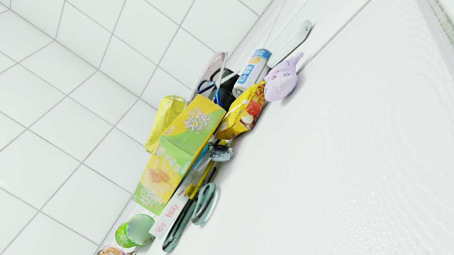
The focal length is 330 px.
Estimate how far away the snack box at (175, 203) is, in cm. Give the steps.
Opposite edges: (198, 171), (154, 236)
Real span across the view ≈ 15.1 cm
Apparent span = √((198 - 154)² + (236 - 171)²) = 78 px
Distance = focal length × real span / apparent span = 330 × 15.1 / 78 = 63.9 cm
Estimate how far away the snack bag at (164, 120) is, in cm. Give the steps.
Opposite edges: (183, 98), (145, 149)
Real span across the view ≈ 17.2 cm
Apparent span = √((183 - 145)² + (149 - 98)²) = 64 px
Distance = focal length × real span / apparent span = 330 × 17.2 / 64 = 88.7 cm
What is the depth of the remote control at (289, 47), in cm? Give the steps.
Opposite edges: (267, 66), (311, 23)
Real span across the view ≈ 13.4 cm
Apparent span = √((311 - 267)² + (66 - 23)²) = 62 px
Distance = focal length × real span / apparent span = 330 × 13.4 / 62 = 71.3 cm
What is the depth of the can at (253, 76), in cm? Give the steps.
Opposite edges: (267, 49), (236, 98)
Real span across the view ≈ 13.5 cm
Apparent span = √((267 - 236)² + (98 - 49)²) = 58 px
Distance = focal length × real span / apparent span = 330 × 13.5 / 58 = 76.8 cm
